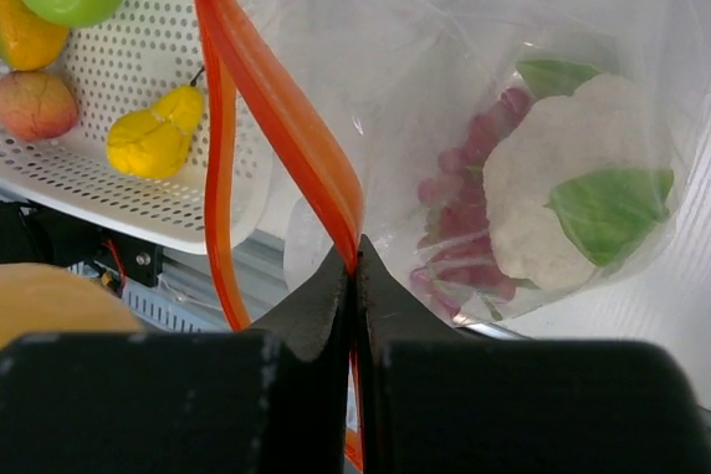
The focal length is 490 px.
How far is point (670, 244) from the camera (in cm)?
30.1
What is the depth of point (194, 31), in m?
0.400
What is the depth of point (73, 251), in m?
0.490
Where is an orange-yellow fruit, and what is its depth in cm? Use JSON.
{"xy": [11, 14], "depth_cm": 40.6}
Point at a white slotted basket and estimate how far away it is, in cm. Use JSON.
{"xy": [138, 72], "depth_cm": 43.4}
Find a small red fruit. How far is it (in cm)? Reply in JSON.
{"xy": [36, 107], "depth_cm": 43.5}
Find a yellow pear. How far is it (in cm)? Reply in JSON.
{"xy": [155, 133], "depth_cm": 38.8}
